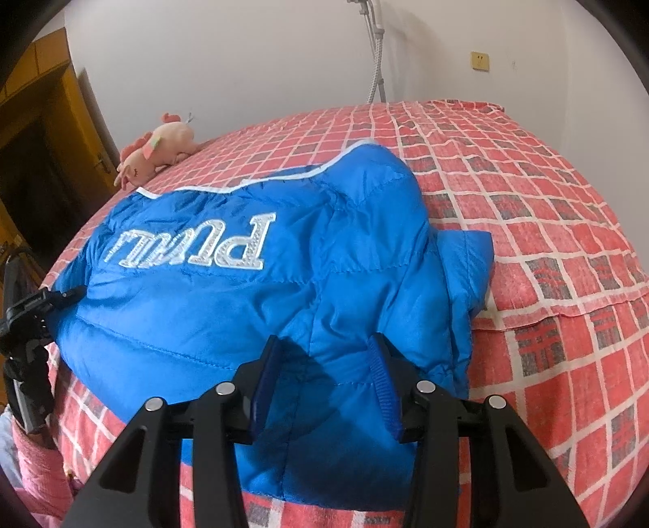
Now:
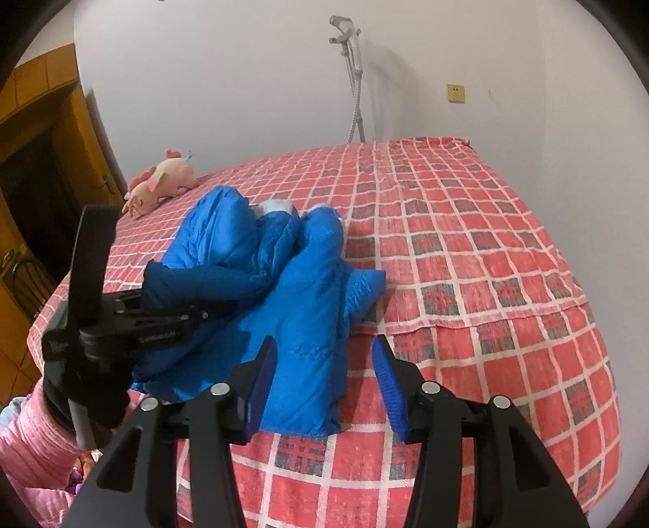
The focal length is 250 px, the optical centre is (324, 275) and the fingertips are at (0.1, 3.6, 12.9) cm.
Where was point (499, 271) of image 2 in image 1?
[590, 248]
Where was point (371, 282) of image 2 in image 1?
[482, 251]
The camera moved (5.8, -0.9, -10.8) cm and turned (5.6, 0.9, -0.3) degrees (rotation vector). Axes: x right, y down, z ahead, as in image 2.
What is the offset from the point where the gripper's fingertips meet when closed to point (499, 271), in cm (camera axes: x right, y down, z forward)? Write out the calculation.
In image 1: (590, 248)
Lens distortion: too large to triangulate
Estimated depth ~ 25.9 cm
Right of the camera ~ 22.2 cm
Down from the camera ~ -0.5 cm
From the fingertips = (right, down, depth) - fingertips = (22.2, -0.5, 25.9) - (0.1, 3.6, 12.9) = (22.1, -4.1, 13.0) cm
Would the fingertips close on that exact spot? no
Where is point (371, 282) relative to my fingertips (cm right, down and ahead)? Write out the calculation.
In image 1: (482, 251)
Lens distortion: too large to triangulate
Estimated depth ~ 25.5 cm
Right of the camera = (x - centre x) * depth / focal length = (371 - 324) * 25.5 / 250 = 4.8 cm
Down from the camera = (y - centre y) * depth / focal length = (282 - 275) * 25.5 / 250 = 0.7 cm
From the fingertips = (right, down, depth) - fingertips = (4.8, 0.7, 25.5) - (0.1, 3.6, 12.9) = (4.7, -2.9, 12.6) cm
Would the fingertips close on that exact spot? no
